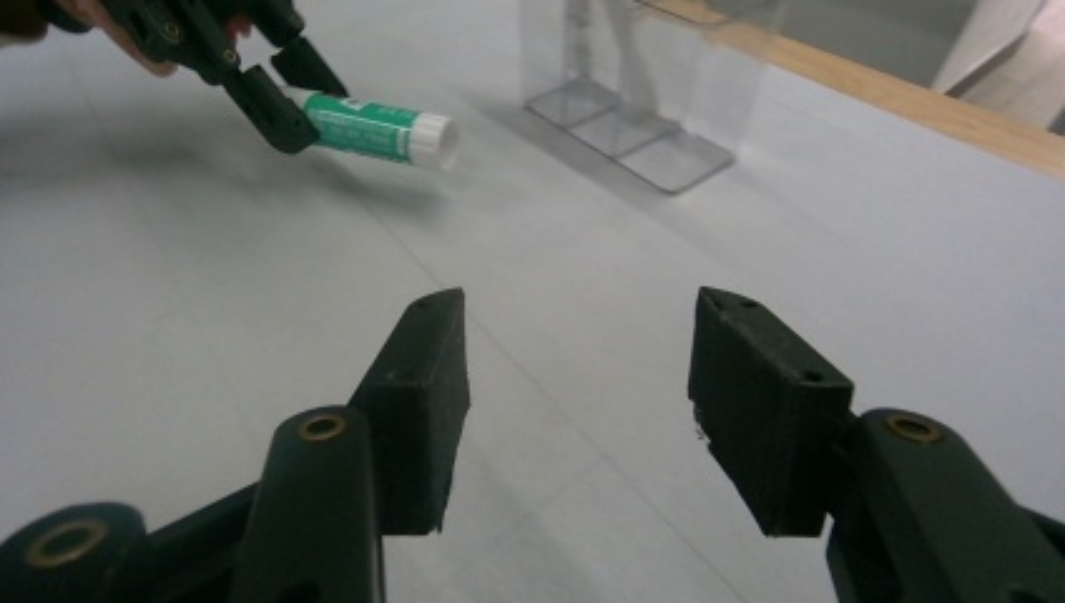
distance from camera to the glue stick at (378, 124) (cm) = 24.9
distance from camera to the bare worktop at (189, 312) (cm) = 23.1
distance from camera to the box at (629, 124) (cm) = 27.8
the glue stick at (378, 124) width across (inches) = 0.9
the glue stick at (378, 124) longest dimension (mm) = 69
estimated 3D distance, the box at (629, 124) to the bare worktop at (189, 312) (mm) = 222
